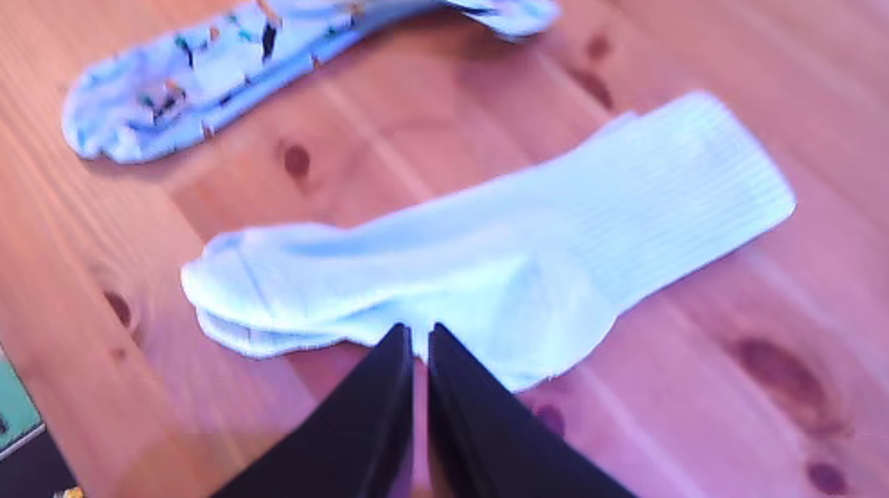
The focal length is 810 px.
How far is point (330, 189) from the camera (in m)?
0.360
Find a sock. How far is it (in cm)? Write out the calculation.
Location: (528, 259)
Opposite edges: (241, 351), (787, 186)
Span in pixels = sqrt((787 - 241)**2 + (351 - 186)**2) = 570 px
Physical span ~ 22.9 cm
Depth = focal length * physical span / span in pixels = 810 * 22.9 / 570 = 32.5 cm
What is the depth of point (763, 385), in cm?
31.8
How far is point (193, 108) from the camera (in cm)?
37.3
